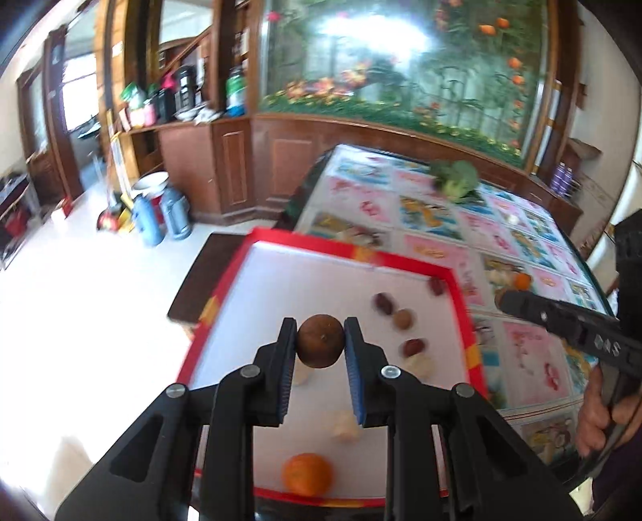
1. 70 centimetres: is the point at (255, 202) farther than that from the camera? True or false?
True.
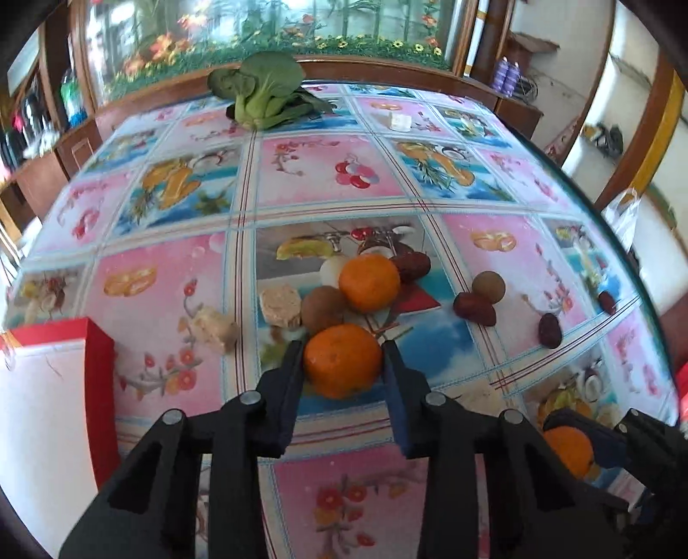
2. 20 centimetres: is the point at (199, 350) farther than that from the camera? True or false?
False.
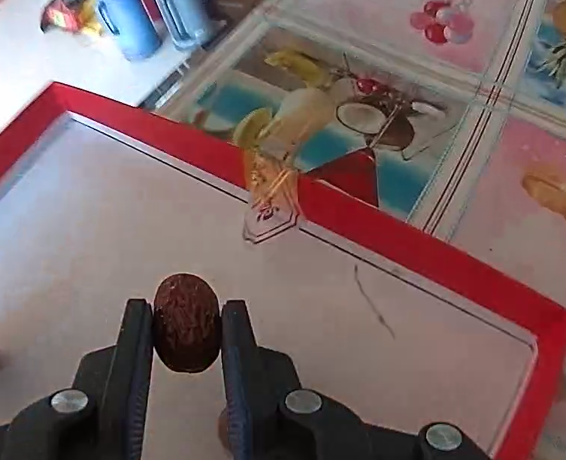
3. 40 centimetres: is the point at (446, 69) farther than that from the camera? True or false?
False.
